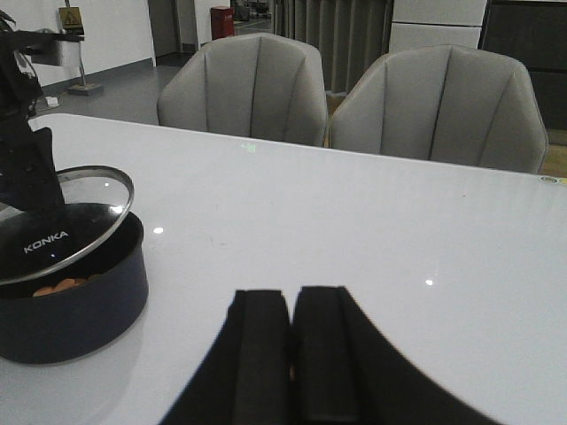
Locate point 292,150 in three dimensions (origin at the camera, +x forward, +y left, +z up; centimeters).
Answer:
(89.1, -2.4, 10.7)

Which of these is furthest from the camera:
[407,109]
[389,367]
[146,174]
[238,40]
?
[238,40]

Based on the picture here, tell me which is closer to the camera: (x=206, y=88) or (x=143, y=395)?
(x=143, y=395)

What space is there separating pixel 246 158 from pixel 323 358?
78.0cm

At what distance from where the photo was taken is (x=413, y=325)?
0.456 meters

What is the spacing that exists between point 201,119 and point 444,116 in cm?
64.3

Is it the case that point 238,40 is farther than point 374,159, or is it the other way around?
point 238,40

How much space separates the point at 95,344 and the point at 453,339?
34.8cm

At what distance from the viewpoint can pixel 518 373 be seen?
0.402 metres

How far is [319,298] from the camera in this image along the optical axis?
0.351ft

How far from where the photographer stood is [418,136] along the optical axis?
1.091 meters

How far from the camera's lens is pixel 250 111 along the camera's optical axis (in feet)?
4.063

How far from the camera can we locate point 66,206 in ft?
1.431

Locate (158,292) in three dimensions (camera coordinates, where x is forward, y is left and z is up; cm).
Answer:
(50.0, 14.1, -10.3)

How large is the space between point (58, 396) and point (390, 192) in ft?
1.768

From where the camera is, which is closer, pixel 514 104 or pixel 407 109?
pixel 514 104

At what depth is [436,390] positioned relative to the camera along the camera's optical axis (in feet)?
0.239

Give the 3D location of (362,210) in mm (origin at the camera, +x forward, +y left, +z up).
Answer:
(672, -126, -12)

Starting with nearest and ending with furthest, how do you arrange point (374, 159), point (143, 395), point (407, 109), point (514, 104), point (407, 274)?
point (143, 395) < point (407, 274) < point (374, 159) < point (514, 104) < point (407, 109)

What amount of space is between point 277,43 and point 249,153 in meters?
0.457

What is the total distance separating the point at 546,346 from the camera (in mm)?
430

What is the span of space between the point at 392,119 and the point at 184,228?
670 mm

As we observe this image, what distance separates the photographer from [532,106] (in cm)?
91.4
